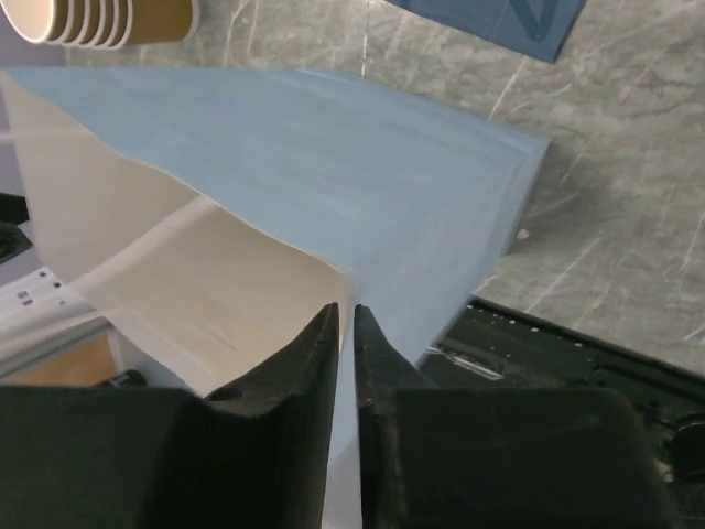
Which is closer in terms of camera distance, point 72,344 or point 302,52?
point 302,52

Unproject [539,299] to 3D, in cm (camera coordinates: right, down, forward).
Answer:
(15.9, 3.3, 38.4)

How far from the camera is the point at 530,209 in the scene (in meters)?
0.362

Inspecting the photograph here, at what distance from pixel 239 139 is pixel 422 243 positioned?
0.096 m

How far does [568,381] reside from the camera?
0.393 m

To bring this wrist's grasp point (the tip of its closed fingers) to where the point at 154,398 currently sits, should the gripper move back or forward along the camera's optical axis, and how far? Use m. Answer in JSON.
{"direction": "back", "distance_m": 0.110}

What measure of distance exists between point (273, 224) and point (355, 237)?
0.029 metres

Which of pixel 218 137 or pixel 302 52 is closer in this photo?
pixel 218 137

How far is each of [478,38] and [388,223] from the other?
24.9 cm

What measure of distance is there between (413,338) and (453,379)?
0.824ft

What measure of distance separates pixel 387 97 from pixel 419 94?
1.60 inches

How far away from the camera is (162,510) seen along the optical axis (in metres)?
0.035

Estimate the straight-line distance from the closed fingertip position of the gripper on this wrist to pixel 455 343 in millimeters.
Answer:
318

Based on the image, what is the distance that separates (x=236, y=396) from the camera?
0.246 feet

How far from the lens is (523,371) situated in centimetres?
41.3

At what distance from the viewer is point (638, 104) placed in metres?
0.299

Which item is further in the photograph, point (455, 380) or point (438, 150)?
point (455, 380)

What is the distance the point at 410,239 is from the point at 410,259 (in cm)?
1.2

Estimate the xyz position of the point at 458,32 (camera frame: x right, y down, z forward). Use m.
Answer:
(0.078, -0.183, 0.342)

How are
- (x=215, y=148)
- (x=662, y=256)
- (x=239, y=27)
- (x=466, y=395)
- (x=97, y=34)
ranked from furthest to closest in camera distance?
1. (x=239, y=27)
2. (x=97, y=34)
3. (x=662, y=256)
4. (x=215, y=148)
5. (x=466, y=395)

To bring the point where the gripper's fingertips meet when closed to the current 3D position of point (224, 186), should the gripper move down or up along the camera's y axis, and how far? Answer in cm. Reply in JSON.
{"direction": "up", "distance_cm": 4.7}

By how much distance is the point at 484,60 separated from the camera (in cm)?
34.0

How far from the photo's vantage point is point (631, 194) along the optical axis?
32.0 centimetres

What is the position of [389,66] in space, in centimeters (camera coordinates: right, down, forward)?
(2.5, -17.2, 38.1)

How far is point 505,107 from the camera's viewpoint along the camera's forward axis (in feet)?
1.128

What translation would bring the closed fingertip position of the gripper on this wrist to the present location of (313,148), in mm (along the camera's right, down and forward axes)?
(-18, -74, 61)

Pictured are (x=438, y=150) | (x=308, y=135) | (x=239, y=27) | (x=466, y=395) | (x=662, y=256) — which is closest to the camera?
(x=466, y=395)
